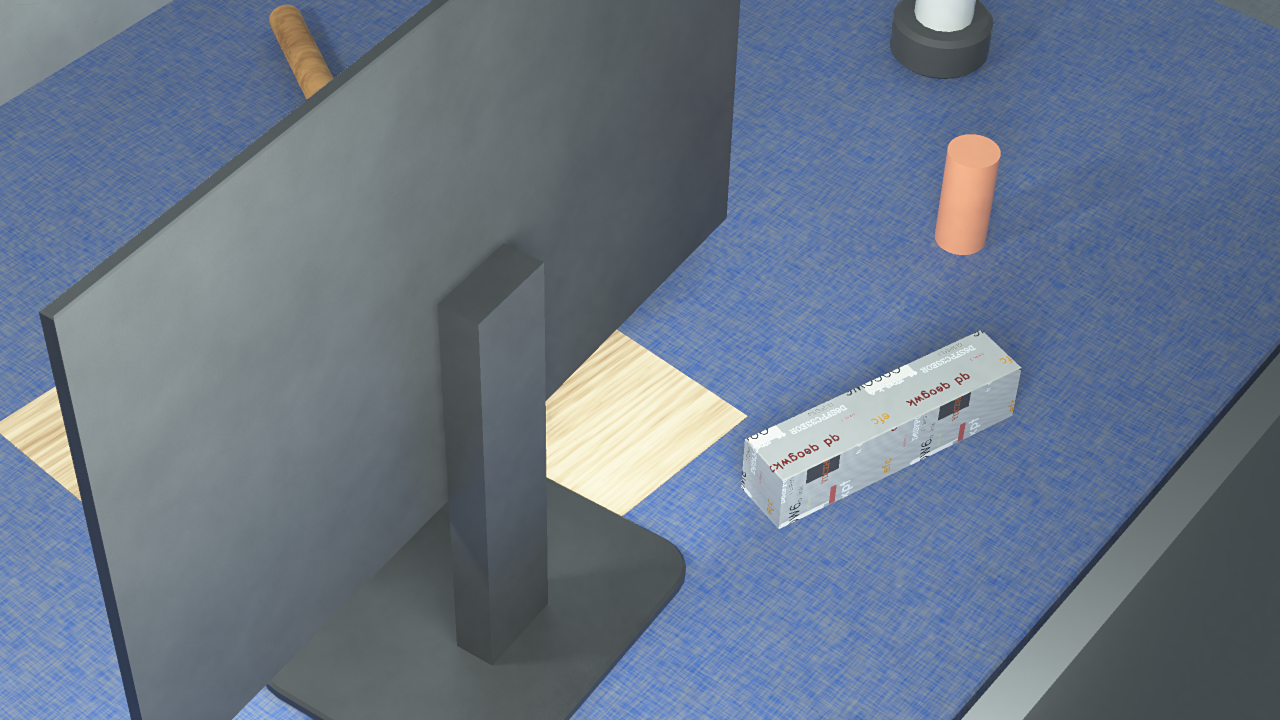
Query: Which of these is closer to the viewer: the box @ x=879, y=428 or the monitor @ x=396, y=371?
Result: The monitor.
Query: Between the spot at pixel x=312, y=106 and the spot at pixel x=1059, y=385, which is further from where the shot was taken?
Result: The spot at pixel x=1059, y=385.
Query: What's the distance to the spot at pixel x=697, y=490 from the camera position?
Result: 1.42 meters.
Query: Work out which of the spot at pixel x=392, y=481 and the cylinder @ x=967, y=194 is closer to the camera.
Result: The spot at pixel x=392, y=481.
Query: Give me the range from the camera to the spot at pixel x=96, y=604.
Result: 1.34 meters.
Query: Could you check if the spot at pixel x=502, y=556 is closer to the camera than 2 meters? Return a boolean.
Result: True
